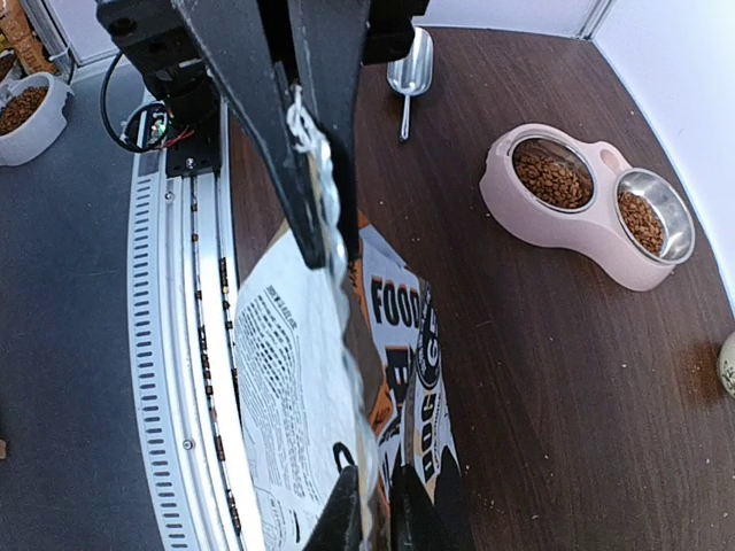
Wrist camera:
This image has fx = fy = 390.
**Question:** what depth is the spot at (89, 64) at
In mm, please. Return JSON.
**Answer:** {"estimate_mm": 474}

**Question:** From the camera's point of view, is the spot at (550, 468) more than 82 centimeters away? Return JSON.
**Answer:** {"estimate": false}

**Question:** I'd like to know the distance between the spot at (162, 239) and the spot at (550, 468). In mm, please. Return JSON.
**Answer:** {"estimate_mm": 491}

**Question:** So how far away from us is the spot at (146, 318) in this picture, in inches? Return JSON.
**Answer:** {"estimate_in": 14.2}

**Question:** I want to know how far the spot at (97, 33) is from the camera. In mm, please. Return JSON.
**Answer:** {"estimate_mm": 439}

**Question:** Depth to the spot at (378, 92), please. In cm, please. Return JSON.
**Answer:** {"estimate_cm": 49.4}

